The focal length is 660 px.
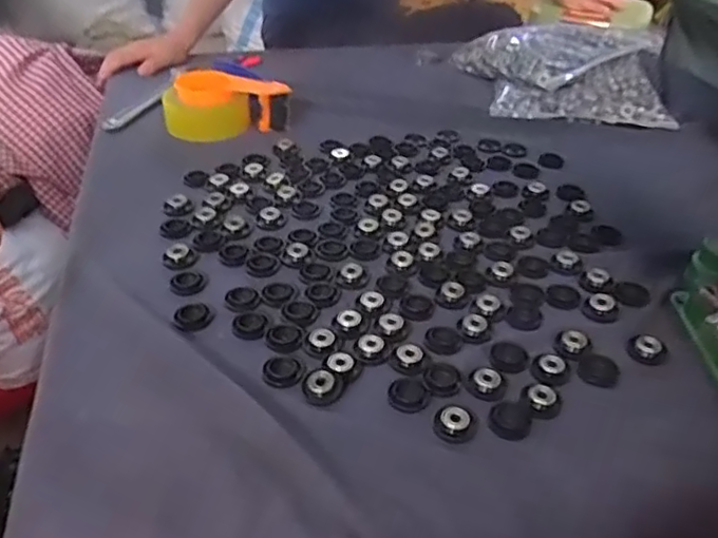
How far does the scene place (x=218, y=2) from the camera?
1.181 meters

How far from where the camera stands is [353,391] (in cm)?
53.1

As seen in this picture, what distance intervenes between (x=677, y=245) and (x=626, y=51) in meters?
0.496

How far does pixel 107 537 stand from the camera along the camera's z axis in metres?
0.422

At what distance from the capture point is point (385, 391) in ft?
1.749

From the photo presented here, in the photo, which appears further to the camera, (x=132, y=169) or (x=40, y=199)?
(x=40, y=199)

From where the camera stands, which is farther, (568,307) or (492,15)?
(492,15)

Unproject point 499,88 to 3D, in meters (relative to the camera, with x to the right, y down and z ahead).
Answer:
(0.222, -0.286, 1.043)

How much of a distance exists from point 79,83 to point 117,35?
1.474m

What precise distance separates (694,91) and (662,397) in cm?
82.8

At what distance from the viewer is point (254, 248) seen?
68.7 centimetres

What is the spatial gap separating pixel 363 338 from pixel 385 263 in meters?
0.124

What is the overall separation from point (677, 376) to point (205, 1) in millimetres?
983

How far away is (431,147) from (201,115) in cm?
31.5

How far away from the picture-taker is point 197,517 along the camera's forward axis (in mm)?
432

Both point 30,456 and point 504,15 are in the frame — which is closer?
point 30,456

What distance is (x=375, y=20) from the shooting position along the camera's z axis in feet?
5.343

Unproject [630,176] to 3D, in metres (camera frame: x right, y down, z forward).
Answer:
(0.338, -0.115, 0.821)

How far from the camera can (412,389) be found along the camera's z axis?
534 millimetres

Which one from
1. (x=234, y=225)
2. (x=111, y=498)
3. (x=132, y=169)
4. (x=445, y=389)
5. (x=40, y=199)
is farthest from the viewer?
(x=40, y=199)

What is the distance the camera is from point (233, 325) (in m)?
0.584

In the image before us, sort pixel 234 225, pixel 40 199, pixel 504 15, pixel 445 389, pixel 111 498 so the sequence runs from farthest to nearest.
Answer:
pixel 504 15
pixel 40 199
pixel 234 225
pixel 445 389
pixel 111 498

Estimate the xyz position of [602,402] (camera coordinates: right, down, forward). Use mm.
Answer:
(197, 108, 534)
